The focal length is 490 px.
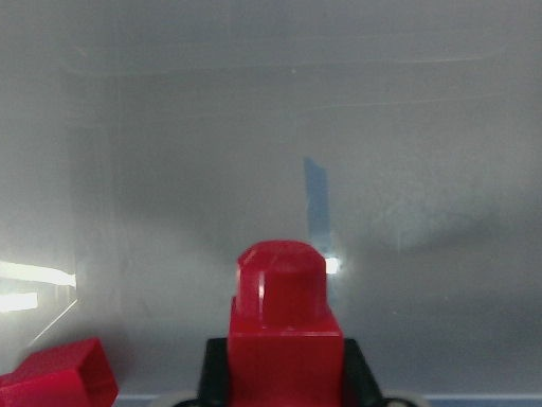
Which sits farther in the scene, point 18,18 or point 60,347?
point 60,347

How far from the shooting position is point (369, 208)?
230 mm

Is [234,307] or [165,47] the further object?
[165,47]

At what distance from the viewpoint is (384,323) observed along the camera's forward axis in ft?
0.787

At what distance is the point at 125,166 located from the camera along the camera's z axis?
0.227m

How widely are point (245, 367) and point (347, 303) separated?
0.361 ft

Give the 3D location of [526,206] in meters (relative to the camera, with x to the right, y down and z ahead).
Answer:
(0.117, 0.001, 0.229)

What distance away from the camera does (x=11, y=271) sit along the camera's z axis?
0.237 metres

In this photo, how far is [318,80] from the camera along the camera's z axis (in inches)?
8.62

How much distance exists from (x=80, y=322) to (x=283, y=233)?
0.360ft

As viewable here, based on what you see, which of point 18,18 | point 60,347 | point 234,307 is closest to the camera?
point 234,307

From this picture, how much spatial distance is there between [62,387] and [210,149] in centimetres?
12.2

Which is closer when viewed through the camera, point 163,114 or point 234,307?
point 234,307

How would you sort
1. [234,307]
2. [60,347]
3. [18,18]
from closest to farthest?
[234,307], [18,18], [60,347]

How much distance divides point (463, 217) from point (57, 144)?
0.192 meters

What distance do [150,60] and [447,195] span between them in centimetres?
14.9

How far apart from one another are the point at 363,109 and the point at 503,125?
0.205ft

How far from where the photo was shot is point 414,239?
23.2 cm

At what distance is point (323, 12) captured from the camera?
0.701 feet

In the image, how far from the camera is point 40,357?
23.3cm

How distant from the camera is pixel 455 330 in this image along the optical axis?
240 millimetres

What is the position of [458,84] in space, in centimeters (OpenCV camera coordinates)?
(8.3, -5.3, 21.9)

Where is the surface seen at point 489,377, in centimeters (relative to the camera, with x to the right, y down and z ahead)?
(10.6, 8.4, 24.5)
